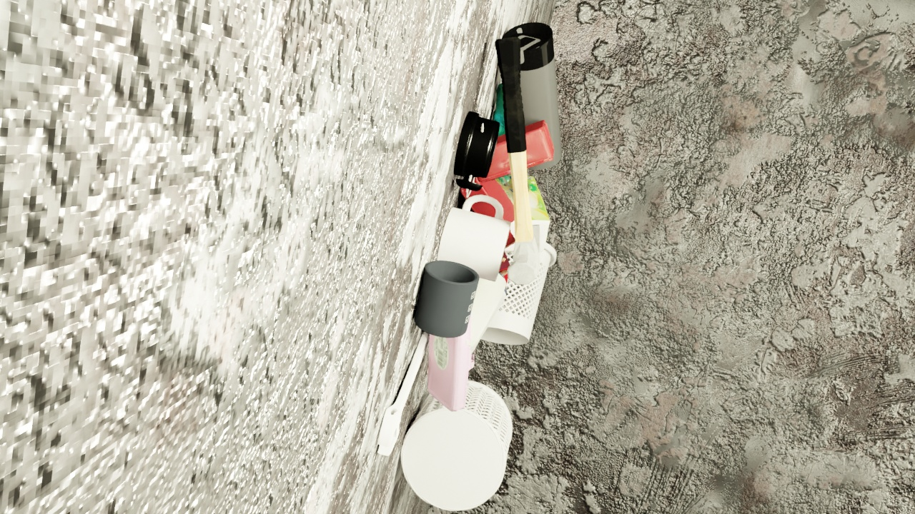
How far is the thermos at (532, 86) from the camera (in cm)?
112.3
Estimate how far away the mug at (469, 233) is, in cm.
97.0
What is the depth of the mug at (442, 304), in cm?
86.4
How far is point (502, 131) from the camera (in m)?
1.192
